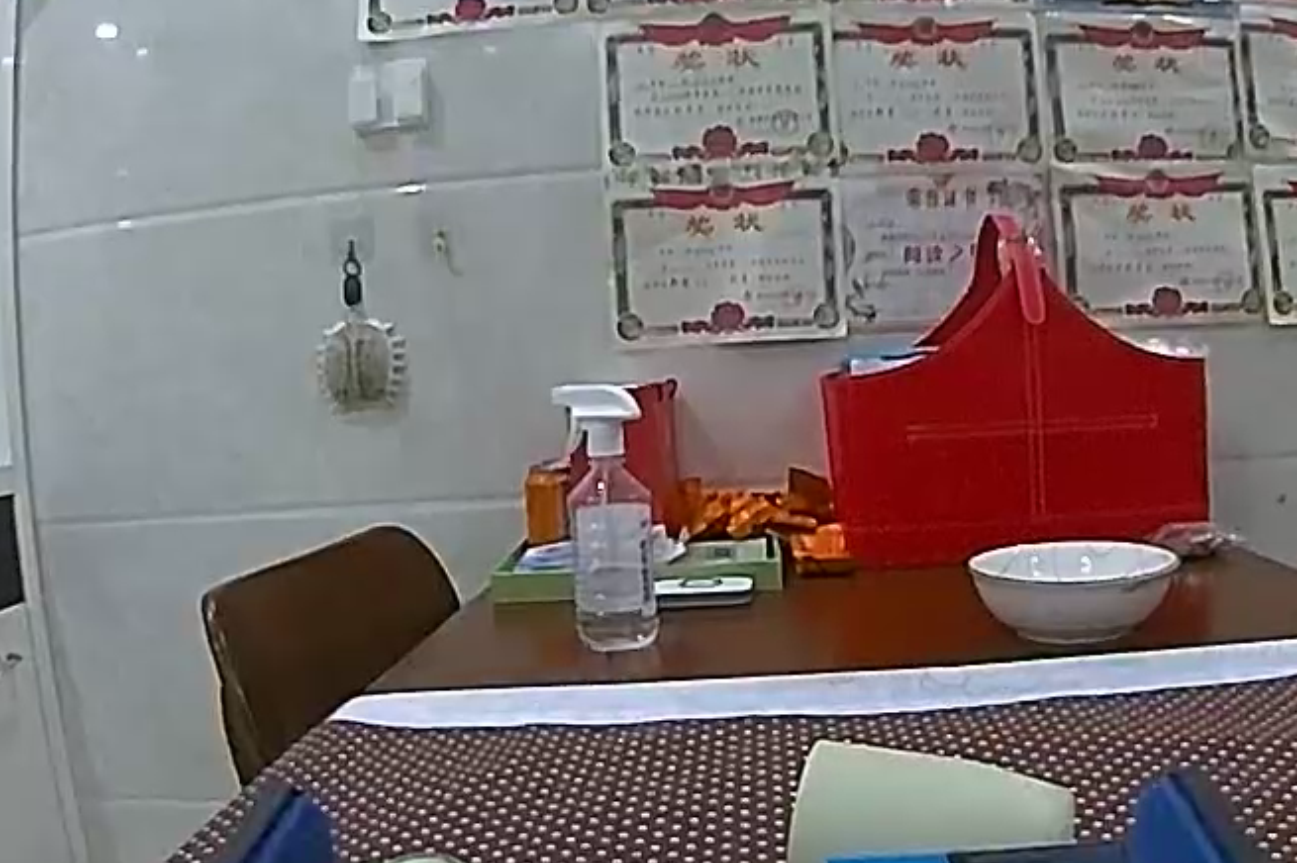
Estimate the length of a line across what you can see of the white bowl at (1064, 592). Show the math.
True size: about 14.7 cm
Edge pixels: (979, 592), (1165, 592)
Size in pixels = 1165 - 979 = 186 px
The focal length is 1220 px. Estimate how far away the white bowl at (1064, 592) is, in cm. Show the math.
Depth = focal length * true size / size in pixels = 1220 * 14.7 / 186 = 96.4 cm
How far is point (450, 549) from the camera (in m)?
1.499
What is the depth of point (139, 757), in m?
1.530
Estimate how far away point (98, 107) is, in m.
1.450
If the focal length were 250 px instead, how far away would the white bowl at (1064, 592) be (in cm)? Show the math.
Depth = focal length * true size / size in pixels = 250 * 14.7 / 186 = 19.8 cm
